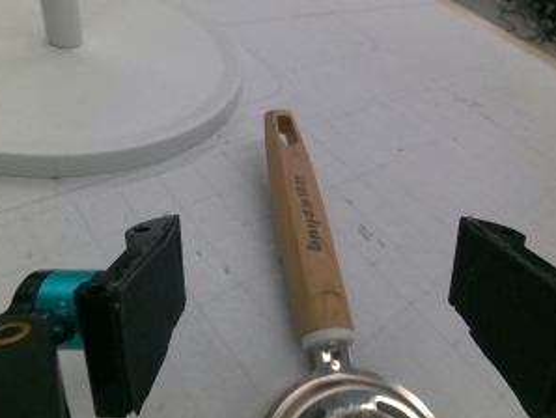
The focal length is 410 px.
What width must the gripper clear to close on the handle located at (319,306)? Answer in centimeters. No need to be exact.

2 cm.

